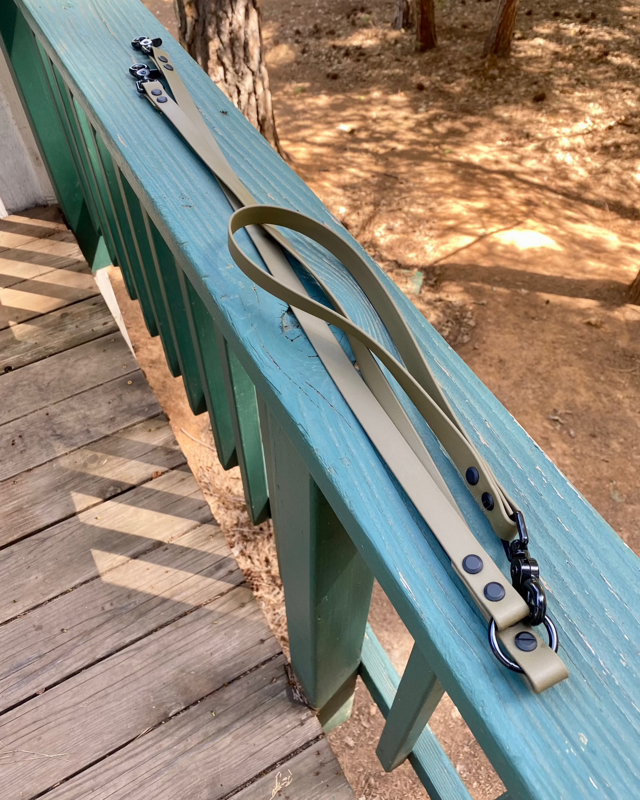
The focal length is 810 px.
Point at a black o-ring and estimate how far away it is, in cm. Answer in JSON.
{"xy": [506, 658], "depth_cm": 51.8}
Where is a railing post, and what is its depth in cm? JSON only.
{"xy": [316, 580], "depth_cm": 87.7}
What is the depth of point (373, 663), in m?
1.202
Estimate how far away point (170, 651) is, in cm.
121.8
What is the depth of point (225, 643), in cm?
124.1
